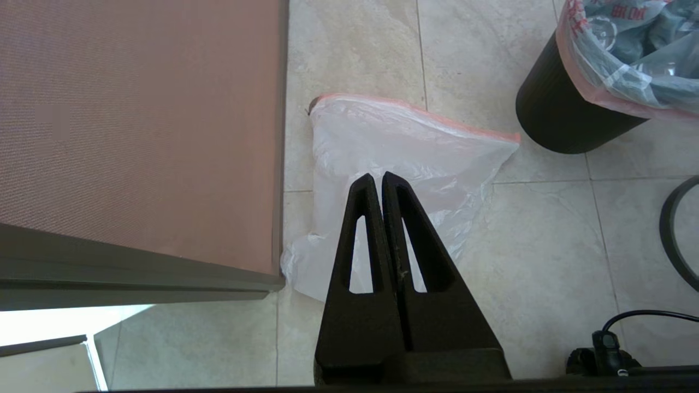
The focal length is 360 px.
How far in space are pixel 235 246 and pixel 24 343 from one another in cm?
43.2

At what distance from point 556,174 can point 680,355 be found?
14.19 inches

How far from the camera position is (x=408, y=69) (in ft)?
2.596

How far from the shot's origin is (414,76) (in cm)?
78.6

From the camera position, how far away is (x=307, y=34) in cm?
83.3

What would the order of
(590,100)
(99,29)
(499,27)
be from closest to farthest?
(99,29) → (590,100) → (499,27)

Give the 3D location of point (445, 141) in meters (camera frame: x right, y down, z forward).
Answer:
(0.177, -0.109, 0.647)

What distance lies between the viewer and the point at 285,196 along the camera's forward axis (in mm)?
709

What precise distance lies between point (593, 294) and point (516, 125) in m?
0.353

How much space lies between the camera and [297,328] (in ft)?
2.173

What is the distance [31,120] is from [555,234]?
740 mm

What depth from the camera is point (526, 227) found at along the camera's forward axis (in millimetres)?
673

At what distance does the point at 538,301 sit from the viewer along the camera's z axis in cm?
63.8

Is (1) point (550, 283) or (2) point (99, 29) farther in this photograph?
(1) point (550, 283)

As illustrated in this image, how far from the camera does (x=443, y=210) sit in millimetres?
615

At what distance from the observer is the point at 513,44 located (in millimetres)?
799

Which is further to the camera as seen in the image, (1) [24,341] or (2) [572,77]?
(1) [24,341]

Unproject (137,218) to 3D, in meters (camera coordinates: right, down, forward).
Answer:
(-0.153, 0.013, 0.260)

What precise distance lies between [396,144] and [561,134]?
31.8cm

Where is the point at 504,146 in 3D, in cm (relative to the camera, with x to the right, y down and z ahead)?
(28.8, -10.1, 65.3)

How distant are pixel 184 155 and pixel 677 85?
562mm

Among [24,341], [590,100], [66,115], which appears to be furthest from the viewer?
[24,341]
